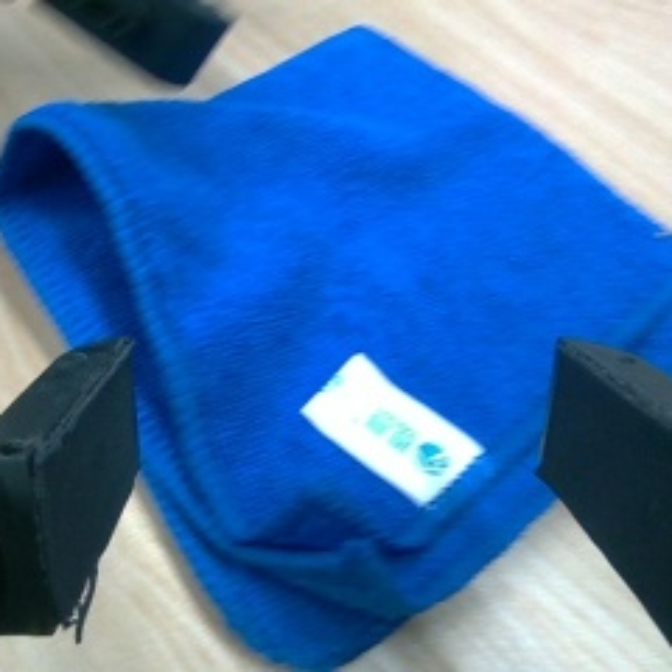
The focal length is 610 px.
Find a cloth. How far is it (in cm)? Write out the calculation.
Pixel: (340, 253)
Endpoints: (190, 100), (528, 522)
Apparent size = sqrt((528 - 190)^2 + (522 - 100)^2) = 541 px
Actual size ≈ 14.1 cm
Depth = focal length * actual size / apparent size = 610 * 14.1 / 541 = 15.9 cm
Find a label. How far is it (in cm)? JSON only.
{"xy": [390, 427], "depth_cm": 13.7}
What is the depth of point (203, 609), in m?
0.129
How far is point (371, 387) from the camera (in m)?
0.142
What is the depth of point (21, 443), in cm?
6.5
